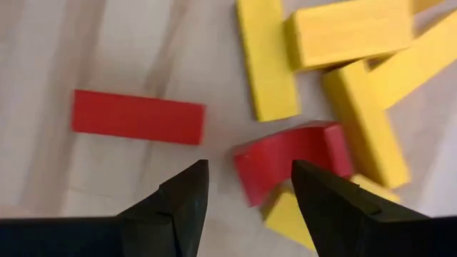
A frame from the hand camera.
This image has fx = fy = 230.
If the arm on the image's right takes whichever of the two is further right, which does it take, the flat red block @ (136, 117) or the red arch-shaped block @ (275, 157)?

the red arch-shaped block

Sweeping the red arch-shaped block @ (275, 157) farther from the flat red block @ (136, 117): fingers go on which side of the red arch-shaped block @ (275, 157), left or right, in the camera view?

left

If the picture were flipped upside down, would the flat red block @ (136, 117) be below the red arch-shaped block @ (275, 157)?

yes

